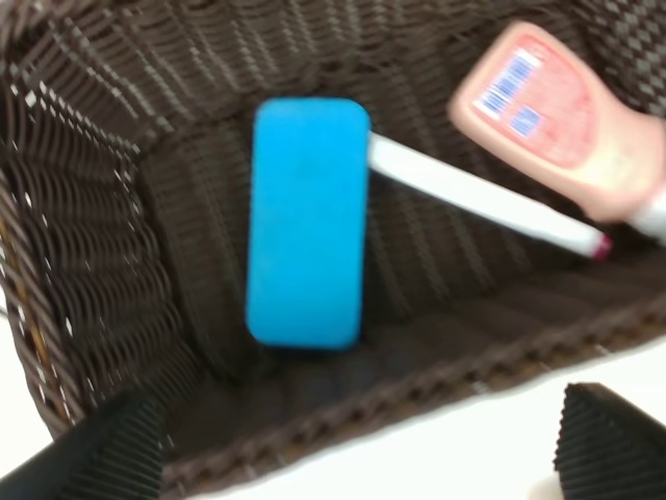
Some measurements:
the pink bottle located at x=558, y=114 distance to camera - 28 centimeters
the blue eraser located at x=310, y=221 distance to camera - 28 centimeters
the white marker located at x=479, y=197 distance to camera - 30 centimeters
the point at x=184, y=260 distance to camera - 32 centimeters
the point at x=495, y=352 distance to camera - 22 centimeters
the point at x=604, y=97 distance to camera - 28 centimeters
